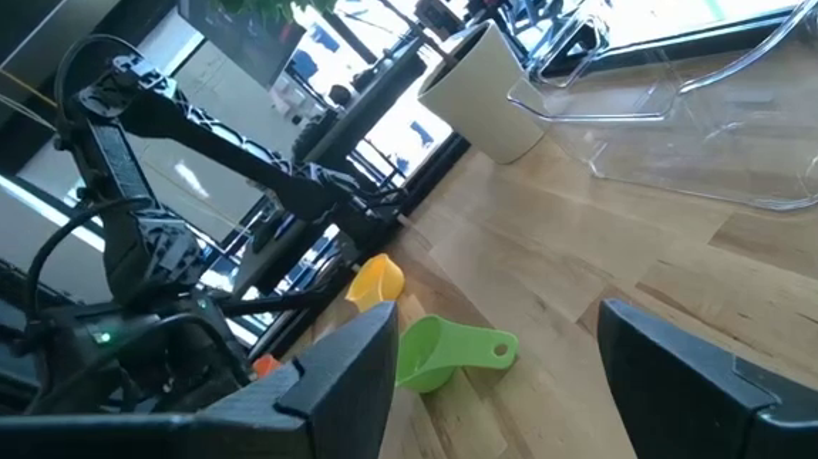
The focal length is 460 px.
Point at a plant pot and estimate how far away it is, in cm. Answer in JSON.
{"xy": [465, 90], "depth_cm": 52.5}
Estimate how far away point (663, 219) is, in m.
0.329
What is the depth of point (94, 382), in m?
0.314
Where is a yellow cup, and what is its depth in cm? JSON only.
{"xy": [376, 286], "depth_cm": 53.6}
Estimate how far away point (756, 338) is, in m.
0.228
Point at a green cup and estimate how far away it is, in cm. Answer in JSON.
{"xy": [443, 344], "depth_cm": 36.7}
